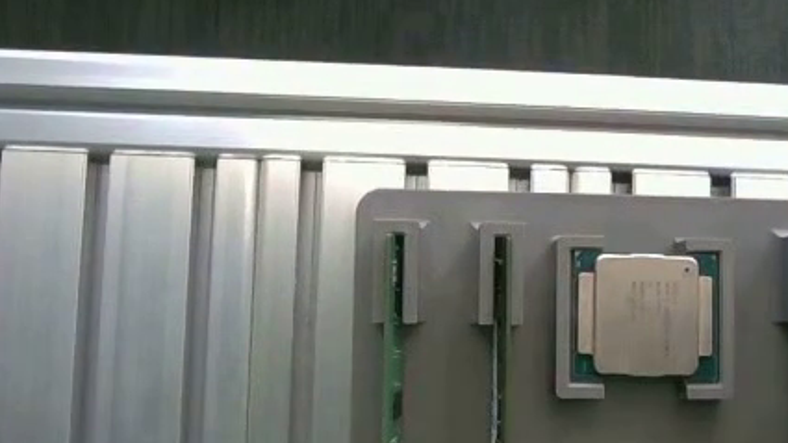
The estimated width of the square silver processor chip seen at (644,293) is 0.038 meters.
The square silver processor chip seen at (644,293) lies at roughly 0.261 meters from the camera.
